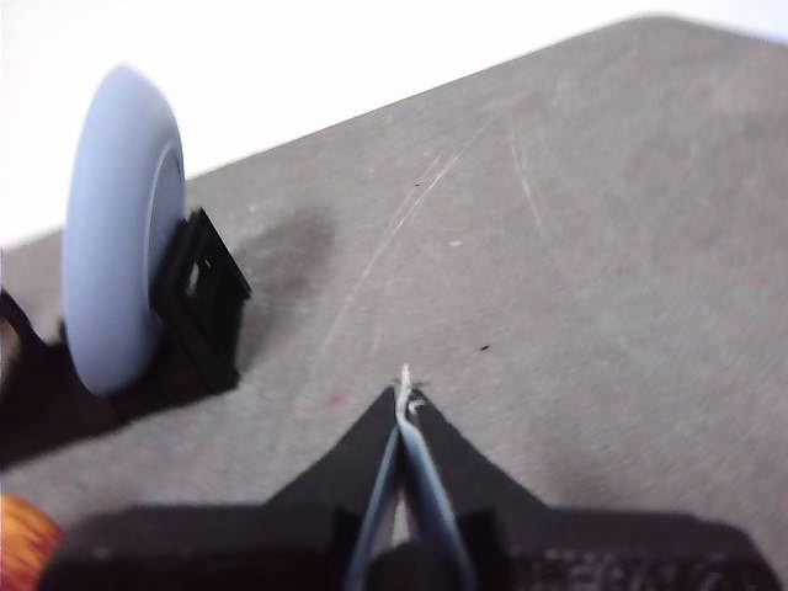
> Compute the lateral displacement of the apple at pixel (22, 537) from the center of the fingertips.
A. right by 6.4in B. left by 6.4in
B
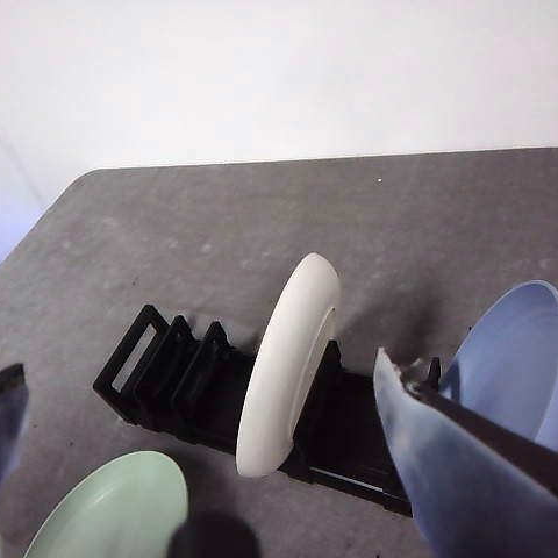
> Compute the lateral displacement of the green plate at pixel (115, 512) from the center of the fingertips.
left by 0.4in
